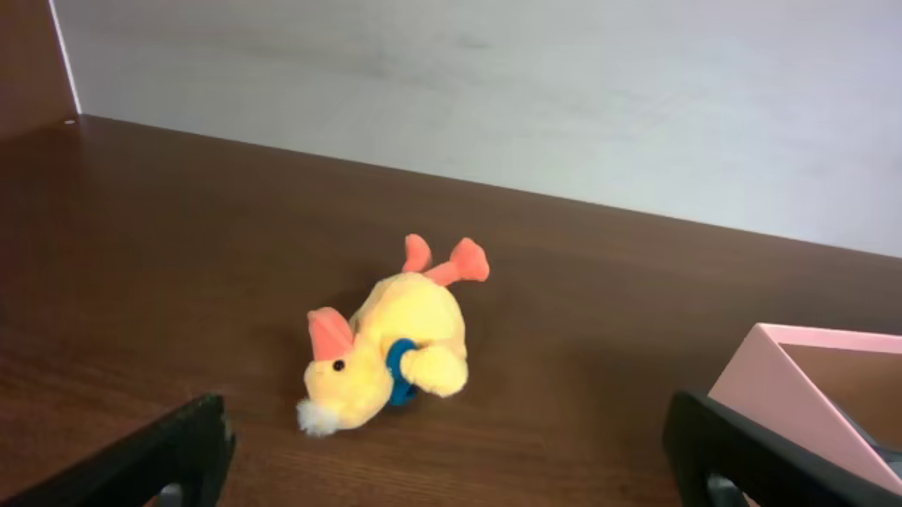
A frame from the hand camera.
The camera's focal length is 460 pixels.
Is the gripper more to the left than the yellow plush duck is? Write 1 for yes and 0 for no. 0
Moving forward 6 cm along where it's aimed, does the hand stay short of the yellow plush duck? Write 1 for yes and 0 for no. 1
